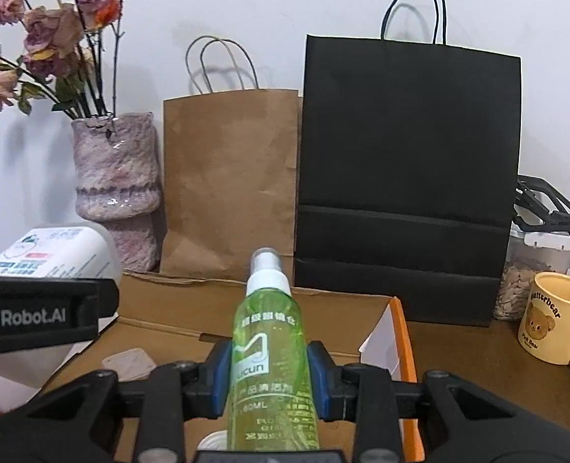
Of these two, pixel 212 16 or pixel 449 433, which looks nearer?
pixel 449 433

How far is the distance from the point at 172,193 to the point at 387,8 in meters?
0.417

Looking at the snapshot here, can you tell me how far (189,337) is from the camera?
38.8 cm

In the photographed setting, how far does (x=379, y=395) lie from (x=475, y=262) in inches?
15.18

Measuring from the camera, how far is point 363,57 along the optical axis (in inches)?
15.27

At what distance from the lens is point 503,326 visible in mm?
413

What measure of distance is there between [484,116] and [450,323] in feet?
0.824

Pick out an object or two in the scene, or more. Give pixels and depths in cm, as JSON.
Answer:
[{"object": "green spray bottle", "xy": [271, 349], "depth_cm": 12.7}, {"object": "jar", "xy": [532, 268], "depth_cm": 39.8}, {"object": "yellow bear mug", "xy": [563, 321], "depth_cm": 31.7}]

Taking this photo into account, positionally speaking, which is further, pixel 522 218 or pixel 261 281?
pixel 522 218

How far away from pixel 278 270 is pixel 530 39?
0.529 m

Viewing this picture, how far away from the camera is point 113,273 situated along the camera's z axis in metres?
0.180

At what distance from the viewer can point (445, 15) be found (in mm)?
430

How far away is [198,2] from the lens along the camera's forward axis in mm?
502

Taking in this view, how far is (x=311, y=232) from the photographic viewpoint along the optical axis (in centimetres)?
44.5

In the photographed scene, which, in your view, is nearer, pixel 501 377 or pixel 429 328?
pixel 501 377

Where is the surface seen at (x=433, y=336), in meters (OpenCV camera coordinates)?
(0.175, 0.120, 0.403)

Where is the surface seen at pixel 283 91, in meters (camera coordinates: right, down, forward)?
(0.000, -0.184, 0.470)

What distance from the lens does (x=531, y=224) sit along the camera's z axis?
0.395m
